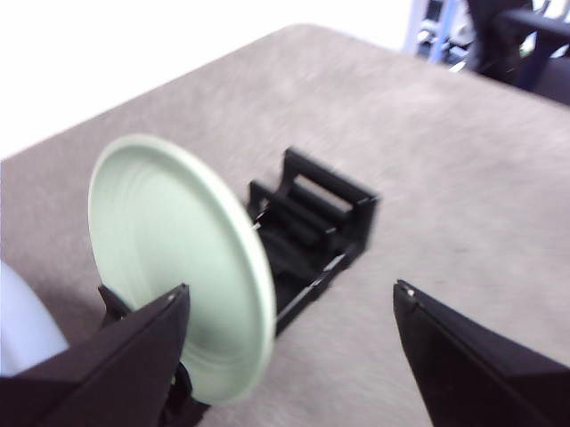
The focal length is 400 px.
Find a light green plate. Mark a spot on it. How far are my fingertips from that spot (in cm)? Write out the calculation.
Where the fingertips would meet: at (291, 295), depth ≈ 13.3 cm
Light green plate: at (169, 226), depth ≈ 31.0 cm
Ahead = object depth - fingertip depth = 31.0 - 13.3 = 17.7 cm
Right of the fingertips ≈ -9.3 cm
Down from the fingertips ≈ -1.7 cm
Distance = √(ahead² + right² + down²) = √(17.7² + (-9.3)² + (-1.7)²) = 20.1 cm
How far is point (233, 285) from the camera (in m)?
0.28
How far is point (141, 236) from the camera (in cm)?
33.1
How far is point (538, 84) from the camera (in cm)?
118.9
